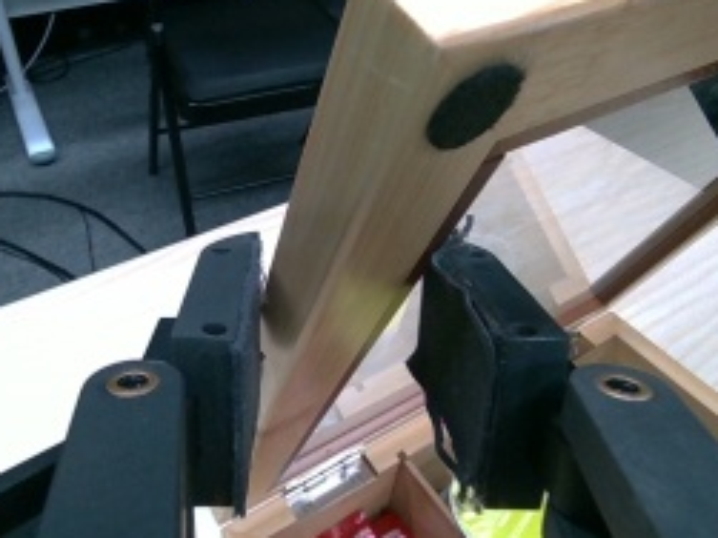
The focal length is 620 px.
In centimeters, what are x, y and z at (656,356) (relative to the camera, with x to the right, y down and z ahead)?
(14.4, 4.3, 32.1)

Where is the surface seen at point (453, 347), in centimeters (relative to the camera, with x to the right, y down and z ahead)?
(1.3, 1.1, 9.1)

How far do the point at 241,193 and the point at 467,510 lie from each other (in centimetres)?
136.7

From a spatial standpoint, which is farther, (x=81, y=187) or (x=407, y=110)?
(x=81, y=187)

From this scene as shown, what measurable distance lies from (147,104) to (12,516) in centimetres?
194.0

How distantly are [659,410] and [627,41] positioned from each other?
0.136ft

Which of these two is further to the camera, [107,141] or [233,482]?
[107,141]

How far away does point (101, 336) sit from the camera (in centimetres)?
38.5

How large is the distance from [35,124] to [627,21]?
1.856 meters

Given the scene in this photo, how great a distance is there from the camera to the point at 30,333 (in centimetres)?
38.1

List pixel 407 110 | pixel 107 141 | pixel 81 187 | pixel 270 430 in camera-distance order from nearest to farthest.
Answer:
pixel 407 110
pixel 270 430
pixel 81 187
pixel 107 141

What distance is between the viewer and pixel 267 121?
1.816 m

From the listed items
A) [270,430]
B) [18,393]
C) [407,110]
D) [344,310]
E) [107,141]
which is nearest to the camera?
[407,110]

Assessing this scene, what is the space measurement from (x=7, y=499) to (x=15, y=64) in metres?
1.968

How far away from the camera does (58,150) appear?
5.280ft

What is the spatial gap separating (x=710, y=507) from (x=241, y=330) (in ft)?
0.174

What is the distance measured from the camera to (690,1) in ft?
0.243

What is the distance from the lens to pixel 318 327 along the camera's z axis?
0.095 metres

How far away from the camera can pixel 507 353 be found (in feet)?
0.253

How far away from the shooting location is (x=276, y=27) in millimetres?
1263

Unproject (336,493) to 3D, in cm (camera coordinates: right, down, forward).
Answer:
(-1.0, 9.1, 25.2)

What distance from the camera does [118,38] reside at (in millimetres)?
2147
